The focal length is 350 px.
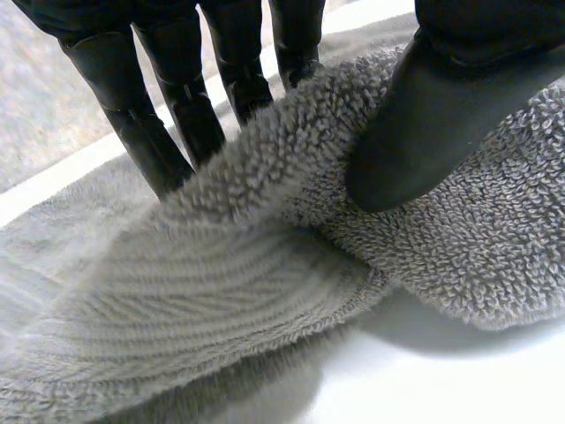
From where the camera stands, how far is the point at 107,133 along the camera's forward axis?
578 millimetres

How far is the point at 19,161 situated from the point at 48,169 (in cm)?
3.7

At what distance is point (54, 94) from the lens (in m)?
0.52

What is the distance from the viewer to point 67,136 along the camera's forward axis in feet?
1.76

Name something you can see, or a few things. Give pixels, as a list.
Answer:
- terry cloth [266, 266]

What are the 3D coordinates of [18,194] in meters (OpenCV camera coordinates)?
(-0.354, -0.027, 0.460)

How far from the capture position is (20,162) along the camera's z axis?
0.50 m

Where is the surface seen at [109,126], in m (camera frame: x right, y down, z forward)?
(-0.292, -0.148, 0.576)

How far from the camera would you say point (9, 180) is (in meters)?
0.50

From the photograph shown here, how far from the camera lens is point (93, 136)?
56.3cm

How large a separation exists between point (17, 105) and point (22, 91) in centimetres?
2.1

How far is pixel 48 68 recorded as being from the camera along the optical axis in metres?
0.50

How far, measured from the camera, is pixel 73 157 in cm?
52.9
